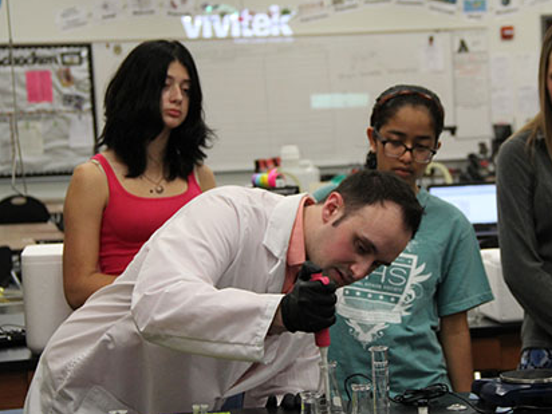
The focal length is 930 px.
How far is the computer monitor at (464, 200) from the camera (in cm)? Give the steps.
Opposite edges: (429, 192), (496, 189)
Actual size ≈ 31.7 cm
Size in pixels = √((496 − 429)² + (192 − 189)²) = 67 px
Distance from the camera = focal length × actual size ÷ size in pixels = 930 × 31.7 ÷ 67 = 440.0 cm
